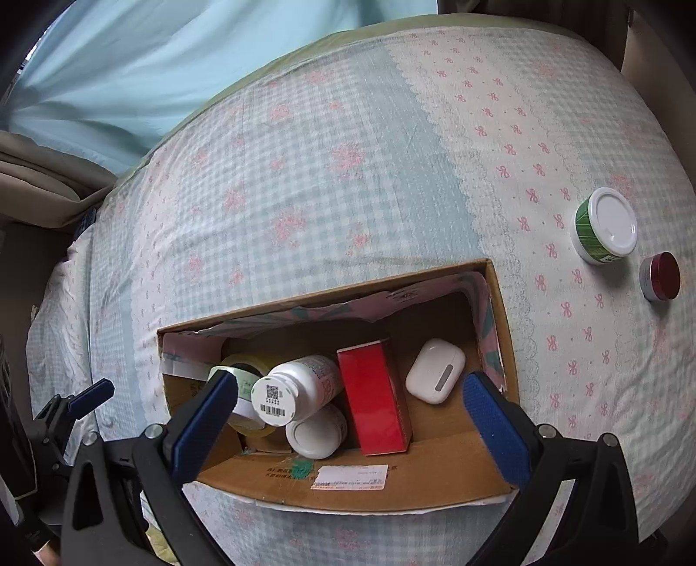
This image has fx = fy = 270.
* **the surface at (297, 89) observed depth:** 0.29 m
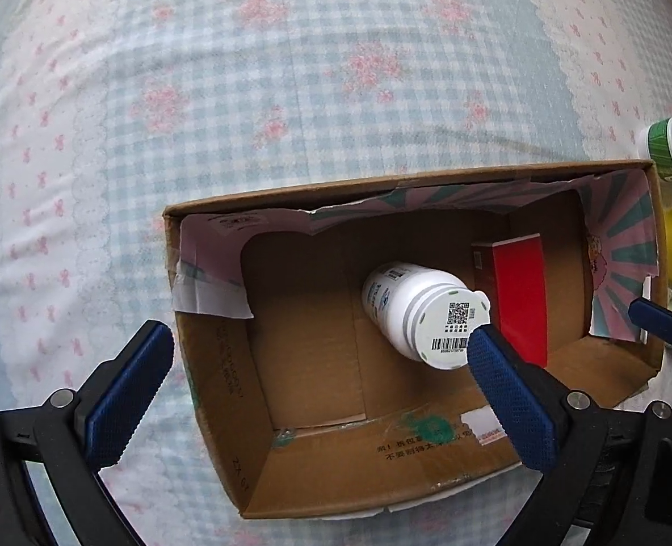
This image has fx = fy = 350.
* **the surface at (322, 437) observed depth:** 0.22 m
